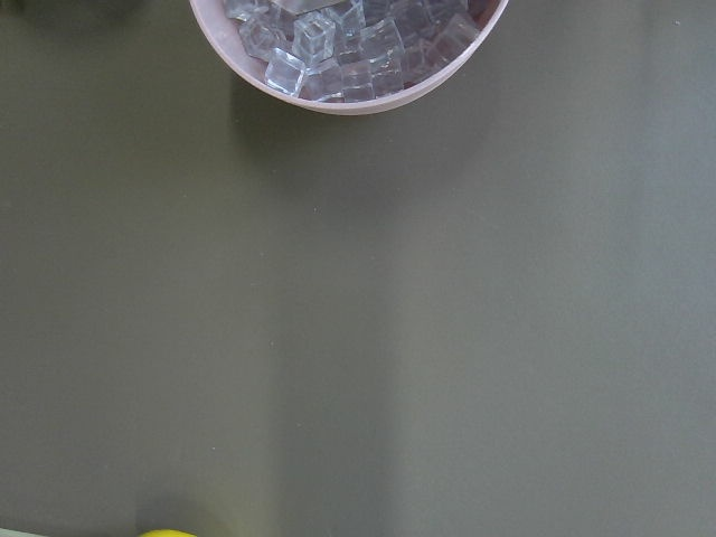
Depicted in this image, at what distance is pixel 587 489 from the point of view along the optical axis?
1.186 feet

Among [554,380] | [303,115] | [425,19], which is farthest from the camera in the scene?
[303,115]

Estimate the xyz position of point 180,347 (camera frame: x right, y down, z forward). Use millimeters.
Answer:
(-140, 63, 406)

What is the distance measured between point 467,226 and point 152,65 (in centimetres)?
27.8

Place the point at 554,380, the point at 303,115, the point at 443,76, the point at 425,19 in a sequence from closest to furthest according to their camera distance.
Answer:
the point at 443,76
the point at 425,19
the point at 554,380
the point at 303,115

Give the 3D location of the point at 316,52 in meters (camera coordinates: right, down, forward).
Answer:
(-0.028, -0.139, 0.334)

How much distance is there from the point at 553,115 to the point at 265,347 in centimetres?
27.1

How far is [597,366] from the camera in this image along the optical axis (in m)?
0.361

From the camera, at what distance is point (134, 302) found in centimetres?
41.2

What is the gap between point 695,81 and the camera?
354 millimetres

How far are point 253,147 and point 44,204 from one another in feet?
0.602

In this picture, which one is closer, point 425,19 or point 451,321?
point 425,19

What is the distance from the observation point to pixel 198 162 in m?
0.405

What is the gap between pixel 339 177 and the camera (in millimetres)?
389

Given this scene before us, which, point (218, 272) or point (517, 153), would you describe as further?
point (218, 272)

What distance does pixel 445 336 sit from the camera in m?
0.377

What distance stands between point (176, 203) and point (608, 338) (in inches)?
13.24

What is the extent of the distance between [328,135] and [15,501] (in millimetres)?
395

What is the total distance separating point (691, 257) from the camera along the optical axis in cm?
35.3

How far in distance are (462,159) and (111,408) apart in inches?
13.24

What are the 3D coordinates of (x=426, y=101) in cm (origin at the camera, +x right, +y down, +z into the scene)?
(5.0, -12.2, 38.1)

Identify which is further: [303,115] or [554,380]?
[303,115]

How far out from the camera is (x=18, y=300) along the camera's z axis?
0.427m
